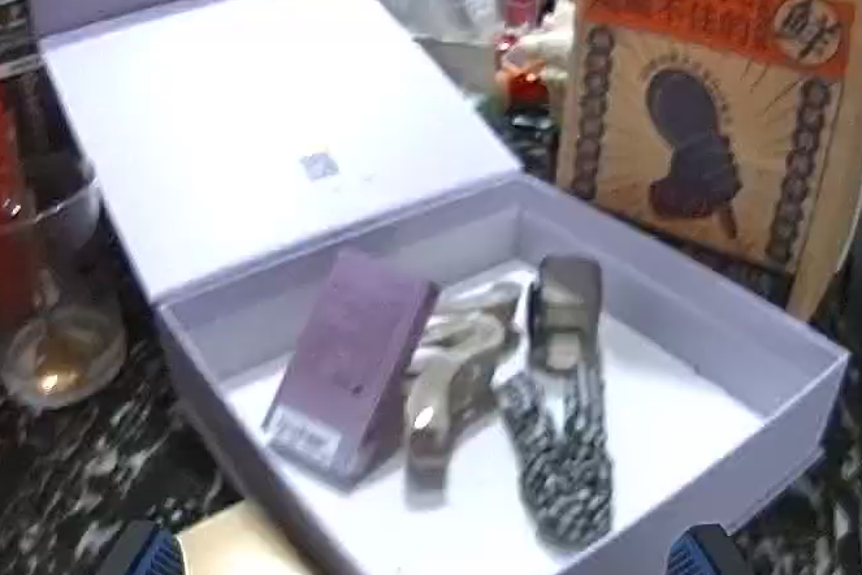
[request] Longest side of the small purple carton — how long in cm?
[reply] 9.2 centimeters.
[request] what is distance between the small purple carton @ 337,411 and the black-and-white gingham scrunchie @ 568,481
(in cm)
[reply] 10.1 centimeters.
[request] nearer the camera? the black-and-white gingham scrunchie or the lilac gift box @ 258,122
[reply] The black-and-white gingham scrunchie.
